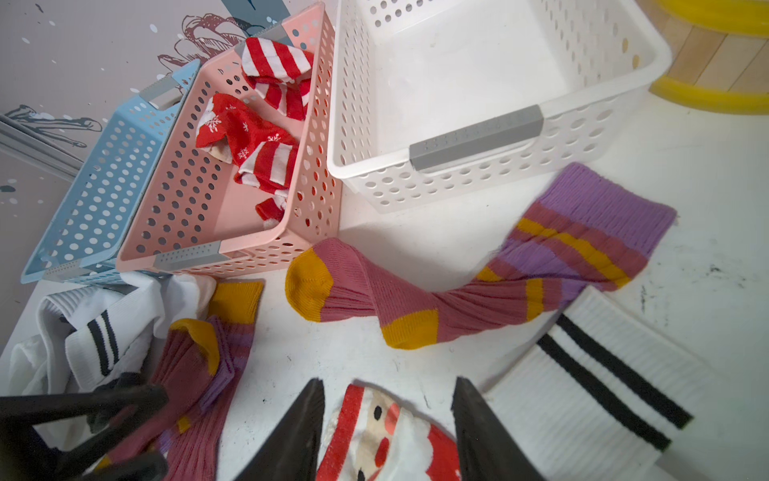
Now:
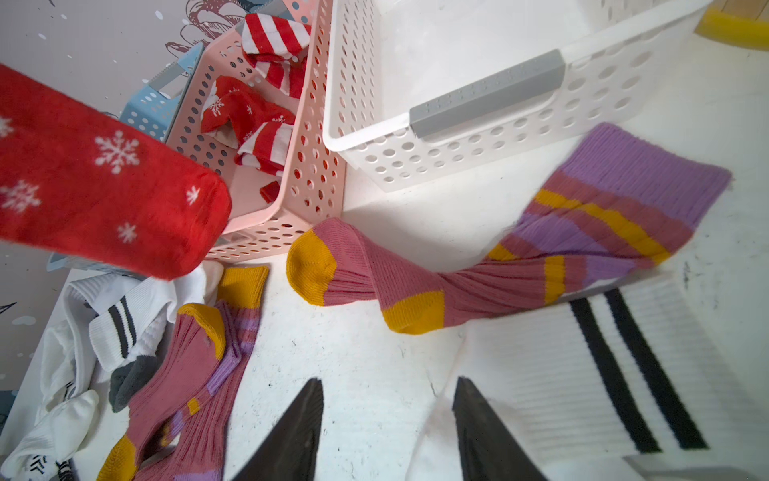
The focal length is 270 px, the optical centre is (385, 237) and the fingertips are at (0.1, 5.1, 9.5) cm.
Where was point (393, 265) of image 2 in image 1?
[392, 285]
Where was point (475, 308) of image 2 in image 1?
[465, 325]
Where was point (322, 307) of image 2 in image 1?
[318, 323]
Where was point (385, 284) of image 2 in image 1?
[384, 303]
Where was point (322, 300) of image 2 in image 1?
[319, 316]
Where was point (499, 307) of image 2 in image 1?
[487, 324]
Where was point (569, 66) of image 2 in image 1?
[547, 119]
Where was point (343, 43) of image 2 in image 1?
[343, 75]
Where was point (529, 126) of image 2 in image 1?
[512, 162]
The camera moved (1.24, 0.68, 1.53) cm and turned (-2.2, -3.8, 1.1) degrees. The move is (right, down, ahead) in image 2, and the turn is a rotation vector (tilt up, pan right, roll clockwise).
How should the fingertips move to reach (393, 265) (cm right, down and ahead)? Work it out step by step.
Same point in image 1: (392, 285)
Lens distortion: small
Without the rotation = (392, 285) rotated by (2.2, 3.8, -1.1) degrees = (411, 274)
Shift in x = 411 − 393 = 18 px
Pixels from centre = 411 − 385 = 26 px
Depth = (focal length × move right − pixels from centre × move ahead) / shift = (270 × 1.24 − 26 × 1.53) / 18 = (334.8 − 39.78) / 18 = 295.02 / 18 = 16.4 cm
Right of the camera = (x − centre x) × depth / focal length = (393 − 385) × 16.4 / 270 = 0.5 cm
Down from the camera = (y − centre y) × depth / focal length = (265 − 237) × 16.4 / 270 = 1.7 cm
From the fingertips = (right, down, depth) − fingertips = (0.5, 1.7, 16.4) − (0.1, 5.1, 9.5) = (0.4, -3.4, 6.9) cm
Would closing now pinch that exact spot? no
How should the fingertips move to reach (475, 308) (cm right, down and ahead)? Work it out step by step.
Same point in image 1: (465, 325)
Lens distortion: small, but non-square pixels can throw off triangulation
Depth by eye ≈ 16.5 cm
Right of the camera ≈ 5.5 cm
Down from the camera ≈ 4.0 cm
From the fingertips = (right, down, depth) − fingertips = (5.5, 4.0, 16.5) − (0.1, 5.1, 9.5) = (5.4, -1.1, 7.0) cm
Would closing now pinch that exact spot? no
